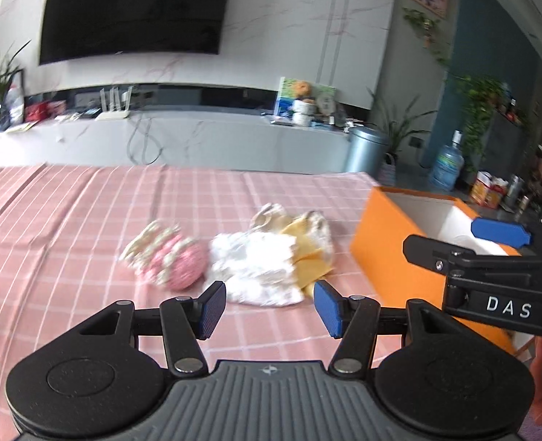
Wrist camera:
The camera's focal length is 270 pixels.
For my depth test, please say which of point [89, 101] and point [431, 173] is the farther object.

point [431, 173]

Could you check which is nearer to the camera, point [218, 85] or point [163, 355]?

point [163, 355]

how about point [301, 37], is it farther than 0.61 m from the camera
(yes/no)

yes

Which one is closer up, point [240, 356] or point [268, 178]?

point [240, 356]

